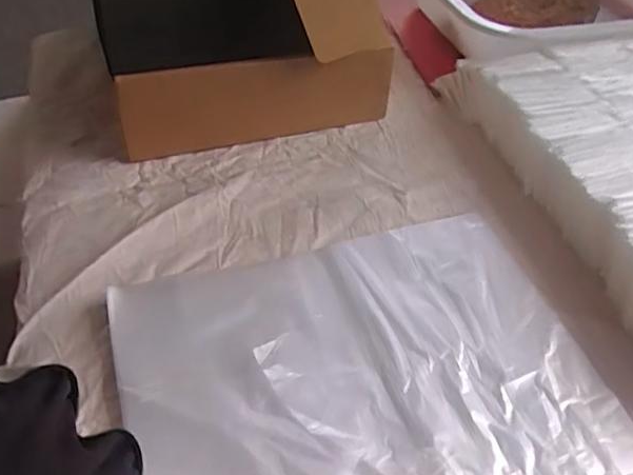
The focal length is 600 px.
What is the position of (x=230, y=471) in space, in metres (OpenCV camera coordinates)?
(-0.050, 0.135, 0.359)

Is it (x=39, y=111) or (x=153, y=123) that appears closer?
(x=153, y=123)

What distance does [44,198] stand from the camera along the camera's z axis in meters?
0.52

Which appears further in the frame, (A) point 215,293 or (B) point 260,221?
(B) point 260,221

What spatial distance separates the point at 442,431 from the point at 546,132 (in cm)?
28.3

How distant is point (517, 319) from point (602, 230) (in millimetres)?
103

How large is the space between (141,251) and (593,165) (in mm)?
372

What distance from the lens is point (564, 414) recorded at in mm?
389

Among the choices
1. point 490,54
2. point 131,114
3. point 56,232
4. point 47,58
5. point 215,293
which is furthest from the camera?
point 47,58

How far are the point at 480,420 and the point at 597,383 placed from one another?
9.1 centimetres

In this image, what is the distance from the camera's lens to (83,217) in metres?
0.50

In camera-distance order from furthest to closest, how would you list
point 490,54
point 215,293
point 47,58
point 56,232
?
point 47,58 → point 490,54 → point 56,232 → point 215,293

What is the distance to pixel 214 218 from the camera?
499 mm

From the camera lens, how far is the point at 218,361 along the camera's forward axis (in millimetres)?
402

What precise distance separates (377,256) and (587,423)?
184mm

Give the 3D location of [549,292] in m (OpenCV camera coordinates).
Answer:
(0.180, 0.042, 0.457)

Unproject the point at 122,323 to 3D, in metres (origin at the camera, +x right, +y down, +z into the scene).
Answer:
(-0.132, 0.059, 0.422)

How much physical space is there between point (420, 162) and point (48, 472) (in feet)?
1.36

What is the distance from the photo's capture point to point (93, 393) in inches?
15.70

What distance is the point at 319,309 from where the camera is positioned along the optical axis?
43.3cm

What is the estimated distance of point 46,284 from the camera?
46.4cm

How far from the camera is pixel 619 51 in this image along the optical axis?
60.6 cm
